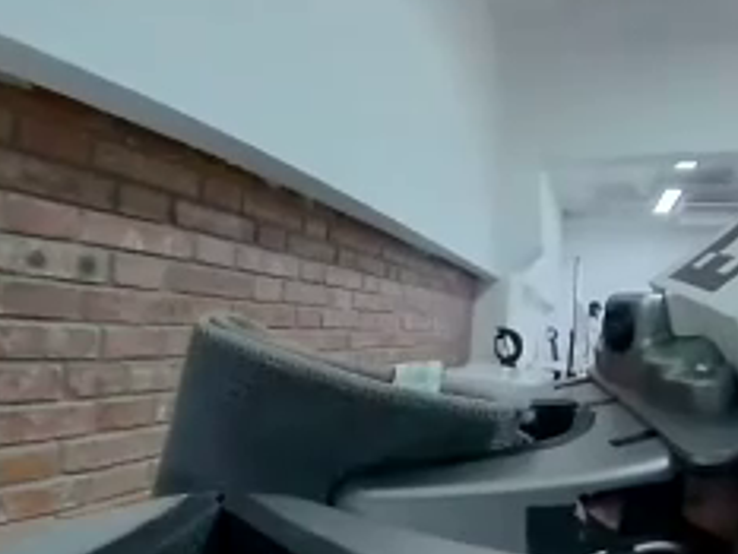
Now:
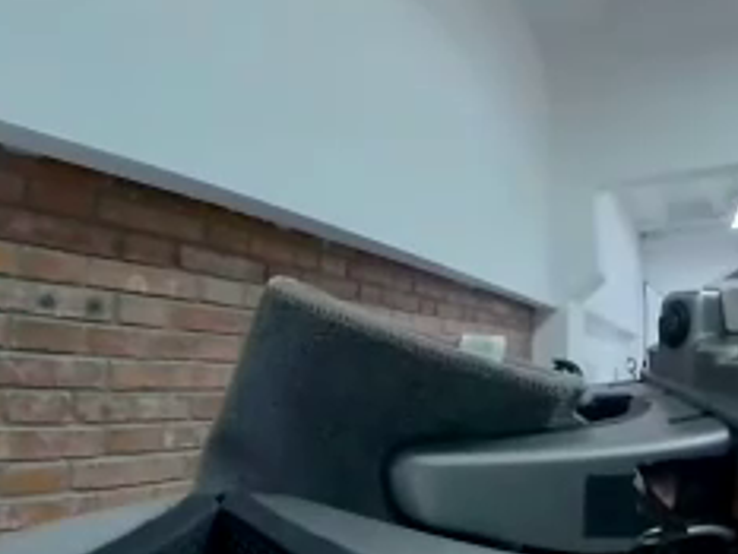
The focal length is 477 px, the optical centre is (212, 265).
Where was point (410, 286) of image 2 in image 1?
[379, 251]
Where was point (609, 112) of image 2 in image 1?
[559, 94]
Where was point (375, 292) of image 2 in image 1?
[350, 256]
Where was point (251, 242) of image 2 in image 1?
[244, 198]
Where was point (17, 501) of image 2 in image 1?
[4, 492]
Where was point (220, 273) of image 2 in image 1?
[213, 231]
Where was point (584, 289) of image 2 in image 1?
[523, 262]
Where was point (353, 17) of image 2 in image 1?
out of view
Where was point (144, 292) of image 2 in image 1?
[139, 251]
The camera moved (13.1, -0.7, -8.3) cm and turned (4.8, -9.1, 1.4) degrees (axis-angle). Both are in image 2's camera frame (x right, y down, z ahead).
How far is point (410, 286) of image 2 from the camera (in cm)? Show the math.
Same point in image 1: (379, 251)
Lens distortion: too large to triangulate
Depth by eye ≈ 147.4 cm
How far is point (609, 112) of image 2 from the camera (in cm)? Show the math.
Same point in image 1: (559, 94)
Lens distortion: too large to triangulate
Depth by eye ≈ 219.3 cm
